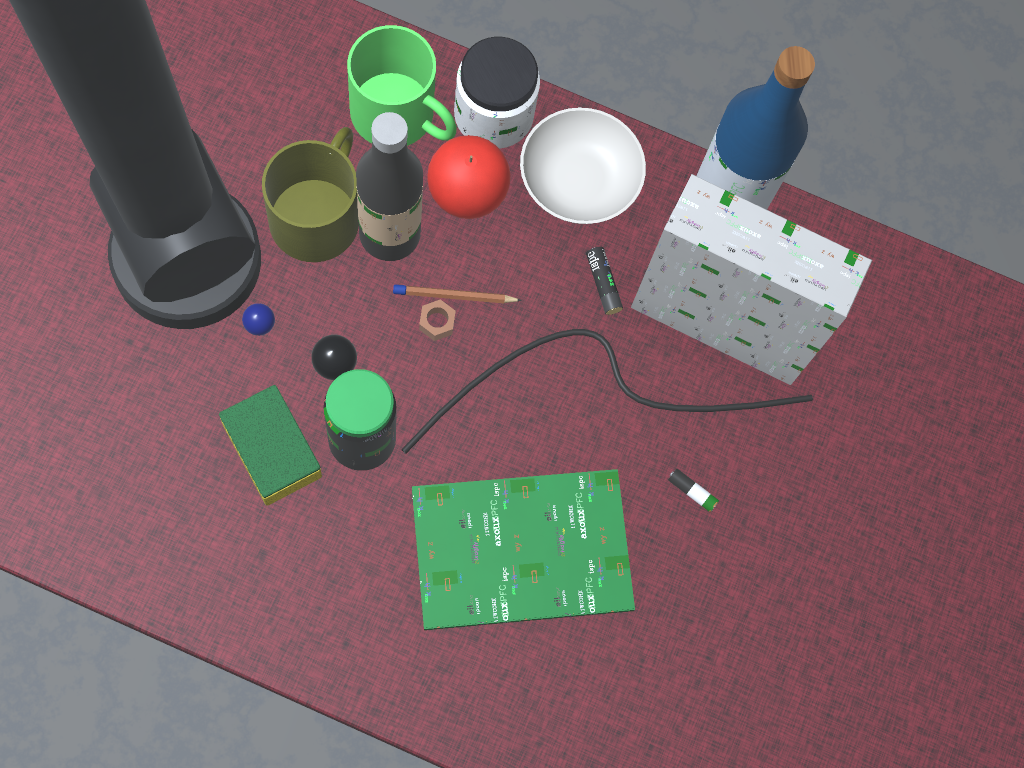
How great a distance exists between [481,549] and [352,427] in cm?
18.7

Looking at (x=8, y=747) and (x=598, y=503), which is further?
(x=8, y=747)

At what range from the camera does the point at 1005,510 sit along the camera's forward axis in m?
1.535

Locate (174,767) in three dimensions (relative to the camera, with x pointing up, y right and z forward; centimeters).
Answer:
(-53.2, -46.8, 223.2)

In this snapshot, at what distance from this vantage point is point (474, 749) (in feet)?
4.710

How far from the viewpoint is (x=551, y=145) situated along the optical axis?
160.1 cm

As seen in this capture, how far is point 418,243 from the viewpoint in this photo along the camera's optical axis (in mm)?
1571

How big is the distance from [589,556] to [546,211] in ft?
1.106

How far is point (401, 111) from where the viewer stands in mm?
1523

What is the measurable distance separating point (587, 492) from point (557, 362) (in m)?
0.133

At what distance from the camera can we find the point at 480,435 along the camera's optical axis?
1.520m

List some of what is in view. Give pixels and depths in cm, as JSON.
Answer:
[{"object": "jar", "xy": [360, 419], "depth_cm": 138.2}]

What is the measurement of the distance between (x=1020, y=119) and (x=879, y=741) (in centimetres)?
146.5

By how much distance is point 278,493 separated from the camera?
1.463 meters

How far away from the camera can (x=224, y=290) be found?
59.30 inches

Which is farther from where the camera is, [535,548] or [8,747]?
[8,747]

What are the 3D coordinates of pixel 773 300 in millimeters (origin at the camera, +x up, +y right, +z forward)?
(73, 228, 1401)

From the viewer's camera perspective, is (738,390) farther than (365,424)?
Yes
